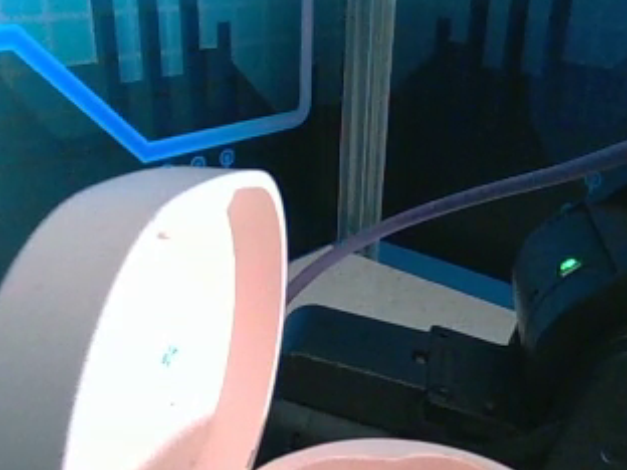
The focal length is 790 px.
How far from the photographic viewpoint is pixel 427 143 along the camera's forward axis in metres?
0.873

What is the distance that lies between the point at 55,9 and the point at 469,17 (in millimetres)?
394

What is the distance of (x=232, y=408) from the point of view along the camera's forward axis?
100mm

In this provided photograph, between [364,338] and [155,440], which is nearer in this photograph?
[155,440]

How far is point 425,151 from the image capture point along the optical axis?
0.877 metres

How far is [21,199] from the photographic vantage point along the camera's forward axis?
0.637m

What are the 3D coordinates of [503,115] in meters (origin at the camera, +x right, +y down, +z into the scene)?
(0.194, -0.121, 0.801)

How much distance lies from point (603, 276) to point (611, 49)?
22.57 inches

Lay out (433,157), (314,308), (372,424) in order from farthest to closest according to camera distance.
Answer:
(433,157) → (314,308) → (372,424)

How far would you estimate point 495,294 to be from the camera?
83.4cm

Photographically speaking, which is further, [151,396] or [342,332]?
[342,332]

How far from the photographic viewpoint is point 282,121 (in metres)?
0.835

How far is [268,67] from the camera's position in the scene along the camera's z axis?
800 mm

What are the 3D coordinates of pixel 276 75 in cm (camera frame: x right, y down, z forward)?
(-3.5, -15.8, 81.1)

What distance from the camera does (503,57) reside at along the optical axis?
785 mm

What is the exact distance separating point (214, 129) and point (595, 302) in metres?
0.606

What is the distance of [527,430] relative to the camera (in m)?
0.219

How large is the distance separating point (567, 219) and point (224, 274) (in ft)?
0.600

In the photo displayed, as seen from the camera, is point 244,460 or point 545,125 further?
point 545,125

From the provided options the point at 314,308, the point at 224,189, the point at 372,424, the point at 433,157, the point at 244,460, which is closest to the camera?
the point at 224,189

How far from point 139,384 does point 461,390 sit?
16.9 centimetres

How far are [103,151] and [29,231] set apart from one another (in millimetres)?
91

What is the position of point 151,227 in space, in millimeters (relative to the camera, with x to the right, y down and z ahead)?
(-12, 0, 60)
